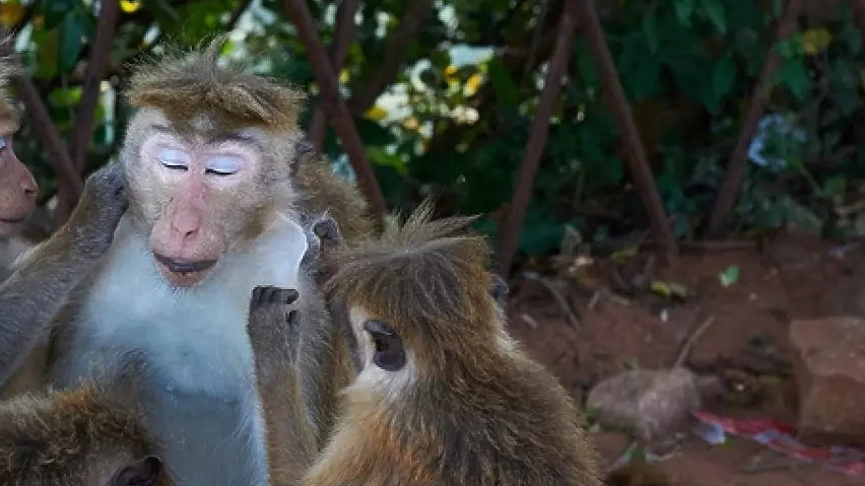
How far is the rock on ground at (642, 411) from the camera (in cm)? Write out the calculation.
Endpoints: (589, 391), (713, 391)
True size ≈ 30.9 cm
Size in pixels = 713 - 589 = 124 px
Focal length ≈ 2250 px
Depth = focal length × true size / size in pixels = 2250 × 30.9 / 124 = 560.7 cm
